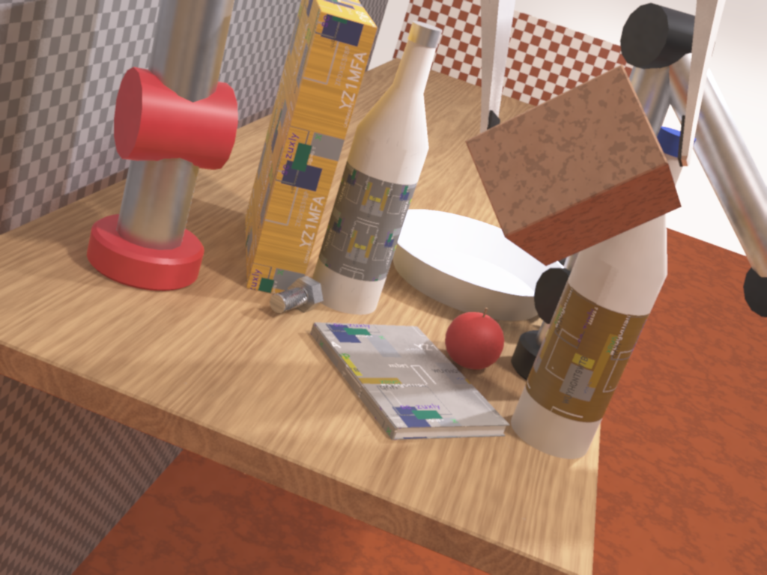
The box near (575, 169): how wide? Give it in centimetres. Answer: 7.2 centimeters
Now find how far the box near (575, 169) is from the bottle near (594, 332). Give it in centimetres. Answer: 44.6 centimeters
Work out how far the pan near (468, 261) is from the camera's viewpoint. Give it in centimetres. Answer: 127.2 centimeters
